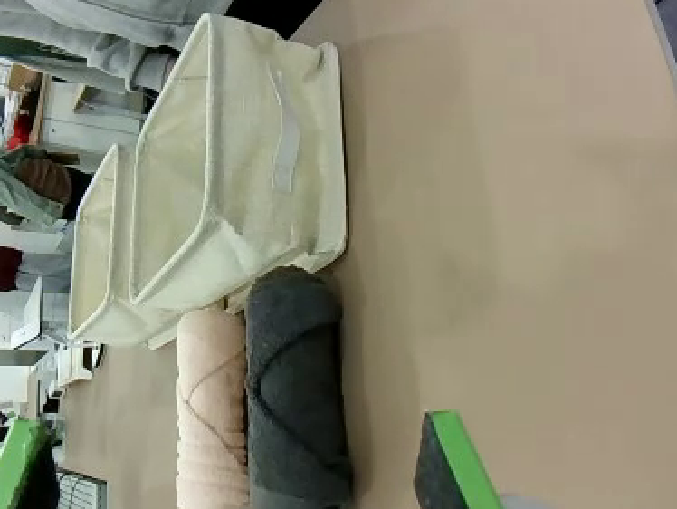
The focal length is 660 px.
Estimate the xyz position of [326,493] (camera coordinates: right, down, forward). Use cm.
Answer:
(-0.6, 18.0, 47.6)

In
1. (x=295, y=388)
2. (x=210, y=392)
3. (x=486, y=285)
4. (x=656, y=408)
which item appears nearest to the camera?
(x=656, y=408)

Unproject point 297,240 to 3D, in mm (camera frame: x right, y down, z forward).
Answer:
(-33, -12, 541)

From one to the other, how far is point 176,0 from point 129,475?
777 millimetres

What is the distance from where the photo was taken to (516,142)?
40.7 cm

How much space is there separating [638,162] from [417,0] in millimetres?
263

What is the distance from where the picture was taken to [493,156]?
1.390 ft

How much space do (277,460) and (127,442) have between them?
2.291 feet

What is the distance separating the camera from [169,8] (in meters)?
0.749

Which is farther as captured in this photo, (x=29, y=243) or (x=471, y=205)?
(x=29, y=243)

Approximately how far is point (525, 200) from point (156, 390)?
737 millimetres

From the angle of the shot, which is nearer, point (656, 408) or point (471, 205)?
point (656, 408)

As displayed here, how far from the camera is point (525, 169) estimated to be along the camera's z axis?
39.7cm

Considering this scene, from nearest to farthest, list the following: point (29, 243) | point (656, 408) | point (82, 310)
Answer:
point (656, 408) < point (82, 310) < point (29, 243)

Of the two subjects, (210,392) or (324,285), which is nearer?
(324,285)

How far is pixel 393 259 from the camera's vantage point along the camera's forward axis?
1.658 feet

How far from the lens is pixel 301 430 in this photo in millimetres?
487

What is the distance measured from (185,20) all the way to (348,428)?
21.62 inches

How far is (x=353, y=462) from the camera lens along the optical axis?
20.02 inches

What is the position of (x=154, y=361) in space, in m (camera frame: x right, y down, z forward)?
(-0.284, 0.167, 0.988)

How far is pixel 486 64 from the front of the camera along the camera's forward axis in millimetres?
438

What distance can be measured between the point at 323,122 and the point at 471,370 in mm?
276

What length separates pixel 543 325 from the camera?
371 millimetres
